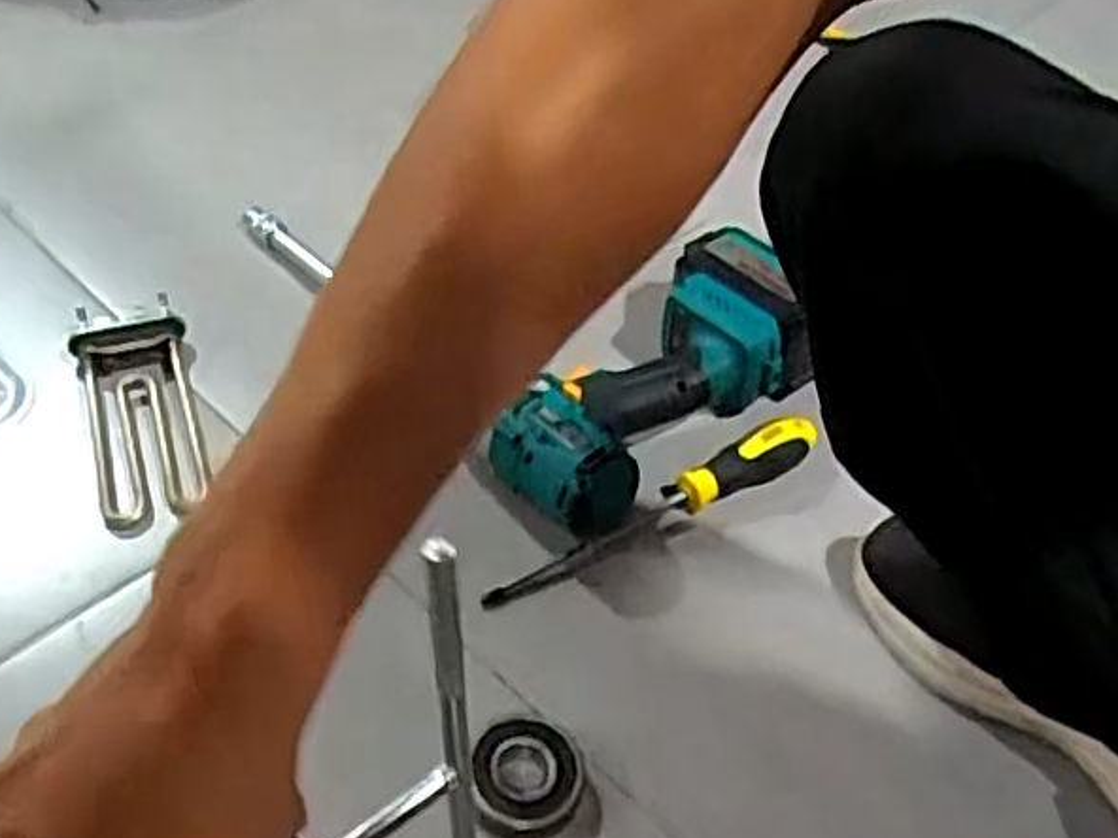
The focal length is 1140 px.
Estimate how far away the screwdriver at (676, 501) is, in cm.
70.6
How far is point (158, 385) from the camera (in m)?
0.747
